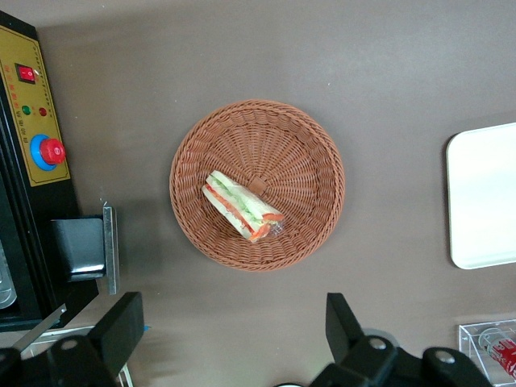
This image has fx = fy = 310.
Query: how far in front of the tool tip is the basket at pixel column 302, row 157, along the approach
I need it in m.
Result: Roughly 0.400 meters ahead of the tips.
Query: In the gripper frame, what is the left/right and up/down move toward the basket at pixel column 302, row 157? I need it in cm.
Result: Go 8.9 centimeters right and 5.7 centimeters up.
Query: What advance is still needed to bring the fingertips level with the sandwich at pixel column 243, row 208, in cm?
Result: 32.2 centimeters in the pointing direction.
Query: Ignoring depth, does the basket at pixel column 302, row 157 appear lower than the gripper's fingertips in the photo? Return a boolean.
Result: False.
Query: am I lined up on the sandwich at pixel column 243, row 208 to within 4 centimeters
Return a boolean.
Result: true
